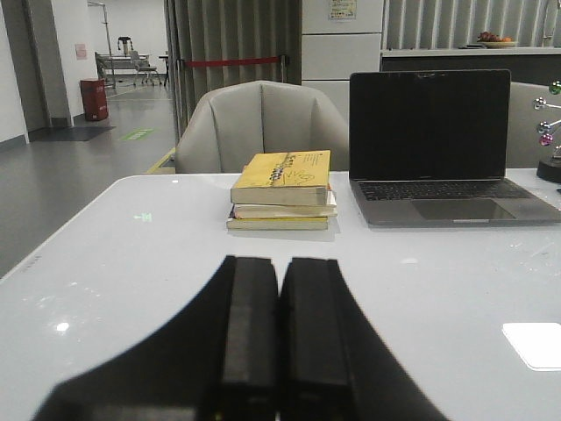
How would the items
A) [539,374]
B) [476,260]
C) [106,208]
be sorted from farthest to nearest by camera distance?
[106,208] > [476,260] > [539,374]

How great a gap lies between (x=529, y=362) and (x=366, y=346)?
0.377 meters

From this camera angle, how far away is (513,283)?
0.494 metres

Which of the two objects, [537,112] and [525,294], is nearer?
[525,294]

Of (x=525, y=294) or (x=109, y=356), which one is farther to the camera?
(x=525, y=294)

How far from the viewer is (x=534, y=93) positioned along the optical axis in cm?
106.5

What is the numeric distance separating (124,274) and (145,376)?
0.505 m

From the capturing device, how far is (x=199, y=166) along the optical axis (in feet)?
3.571

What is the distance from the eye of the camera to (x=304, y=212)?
640mm

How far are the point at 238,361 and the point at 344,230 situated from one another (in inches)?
22.68

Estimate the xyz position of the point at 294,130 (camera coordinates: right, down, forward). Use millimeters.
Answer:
(35, -168, 1185)

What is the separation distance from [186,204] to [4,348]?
1.255ft

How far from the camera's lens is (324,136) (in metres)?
1.139

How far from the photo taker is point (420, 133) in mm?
817

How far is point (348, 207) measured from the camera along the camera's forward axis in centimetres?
72.8

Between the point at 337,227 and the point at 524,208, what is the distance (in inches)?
11.80

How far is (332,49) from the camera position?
10.185ft

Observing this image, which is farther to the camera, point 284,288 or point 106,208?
point 106,208

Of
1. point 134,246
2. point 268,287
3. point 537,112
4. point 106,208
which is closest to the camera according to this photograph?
point 268,287

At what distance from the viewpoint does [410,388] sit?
0.223 ft

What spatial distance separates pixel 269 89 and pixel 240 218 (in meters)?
0.639

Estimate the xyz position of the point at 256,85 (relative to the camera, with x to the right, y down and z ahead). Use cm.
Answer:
(-6.9, -29.3, 119.7)

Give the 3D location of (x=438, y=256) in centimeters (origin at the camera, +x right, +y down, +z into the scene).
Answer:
(20.4, 8.5, 55.8)
